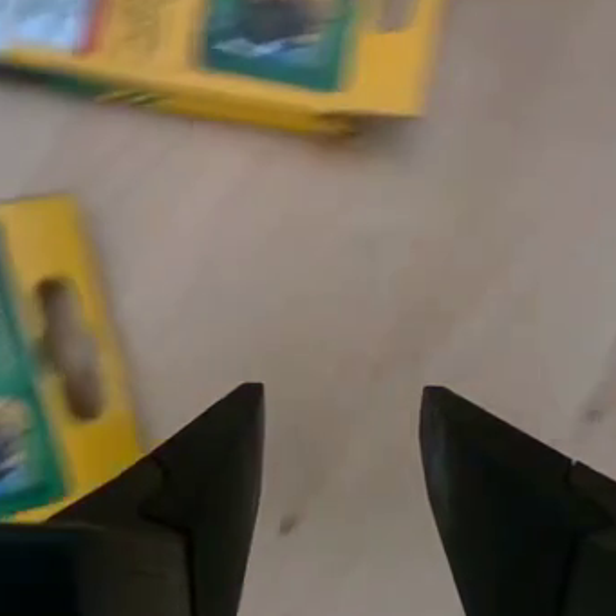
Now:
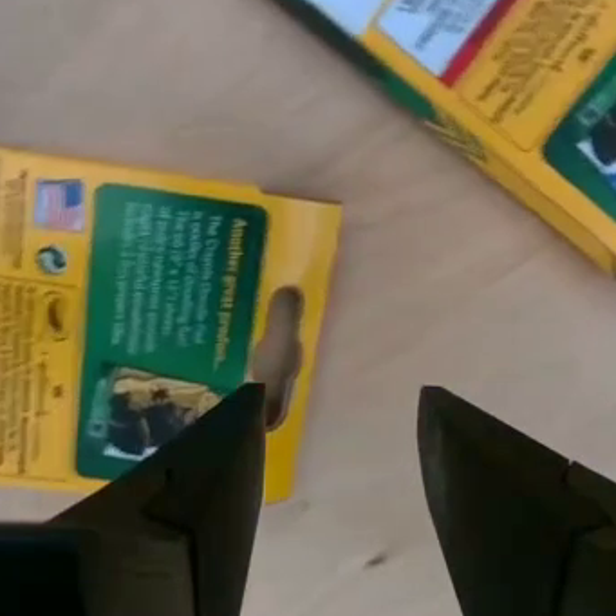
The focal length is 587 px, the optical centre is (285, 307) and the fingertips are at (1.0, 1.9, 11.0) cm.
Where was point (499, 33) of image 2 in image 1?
out of view
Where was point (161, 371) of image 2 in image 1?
out of view
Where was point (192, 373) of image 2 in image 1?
out of view
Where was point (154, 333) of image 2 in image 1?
out of view
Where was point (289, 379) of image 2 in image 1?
[92, 363]
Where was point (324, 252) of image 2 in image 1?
[67, 235]
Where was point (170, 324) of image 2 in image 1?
out of view
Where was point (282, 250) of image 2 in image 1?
[25, 248]
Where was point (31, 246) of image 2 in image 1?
out of view
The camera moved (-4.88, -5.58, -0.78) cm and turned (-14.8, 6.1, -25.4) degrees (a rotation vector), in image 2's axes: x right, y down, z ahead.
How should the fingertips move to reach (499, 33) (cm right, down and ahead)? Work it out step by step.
Same point in image 1: out of view, so can't triangulate
Depth by eye ≈ 10.6 cm
Right of the camera = (x - centre x) · depth / focal length = (499 - 285) · 10.6 / 587 = 3.9 cm
Down from the camera = (y - centre y) · depth / focal length = (33 - 307) · 10.6 / 587 = -4.9 cm
Offset = (right, down, depth) - fingertips = (3.9, -4.9, 10.6) - (1.0, 1.9, 11.0) = (2.9, -6.8, -0.4) cm
Is that point where the fingertips would close? no
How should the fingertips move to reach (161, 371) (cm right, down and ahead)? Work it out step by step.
Same point in image 1: out of view, so can't triangulate
Depth by eye ≈ 11.7 cm
Right of the camera = (x - centre x) · depth / focal length = (161 - 285) · 11.7 / 587 = -2.5 cm
Down from the camera = (y - centre y) · depth / focal length = (371 - 307) · 11.7 / 587 = 1.3 cm
Offset = (right, down, depth) - fingertips = (-2.5, 1.3, 11.7) - (1.0, 1.9, 11.0) = (-3.5, -0.6, 0.7) cm
Is that point where the fingertips would close? maybe
